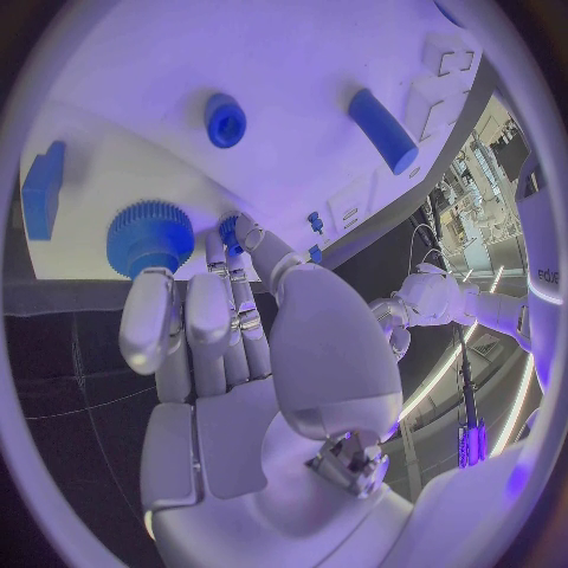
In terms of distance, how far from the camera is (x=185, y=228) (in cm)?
9.1

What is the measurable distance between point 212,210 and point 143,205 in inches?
1.87

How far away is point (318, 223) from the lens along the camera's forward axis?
0.17m

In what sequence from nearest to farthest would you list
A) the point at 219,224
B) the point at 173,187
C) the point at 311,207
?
1. the point at 173,187
2. the point at 219,224
3. the point at 311,207

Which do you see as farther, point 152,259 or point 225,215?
point 225,215

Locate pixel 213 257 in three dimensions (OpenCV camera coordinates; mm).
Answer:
(-50, -16, 117)

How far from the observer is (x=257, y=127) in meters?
0.06

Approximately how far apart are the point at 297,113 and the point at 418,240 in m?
0.87

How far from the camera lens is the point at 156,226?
0.243ft

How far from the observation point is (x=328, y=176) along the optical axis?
4.92 inches

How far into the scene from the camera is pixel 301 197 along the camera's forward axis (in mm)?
136

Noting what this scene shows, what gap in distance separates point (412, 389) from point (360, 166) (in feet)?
4.87

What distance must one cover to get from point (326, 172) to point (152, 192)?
0.12m

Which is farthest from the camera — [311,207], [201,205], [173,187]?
[311,207]

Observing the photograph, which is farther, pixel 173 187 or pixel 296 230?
pixel 296 230

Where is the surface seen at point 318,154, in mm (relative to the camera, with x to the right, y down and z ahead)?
(28, -71, 94)

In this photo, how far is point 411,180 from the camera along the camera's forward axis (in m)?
0.20

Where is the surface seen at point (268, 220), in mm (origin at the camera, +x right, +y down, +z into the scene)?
(-10, -48, 149)

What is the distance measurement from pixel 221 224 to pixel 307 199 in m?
0.08

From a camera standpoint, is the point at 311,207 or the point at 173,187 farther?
the point at 311,207

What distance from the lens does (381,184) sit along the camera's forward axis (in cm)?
17.4

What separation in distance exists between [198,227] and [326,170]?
108mm

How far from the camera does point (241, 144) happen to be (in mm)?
65
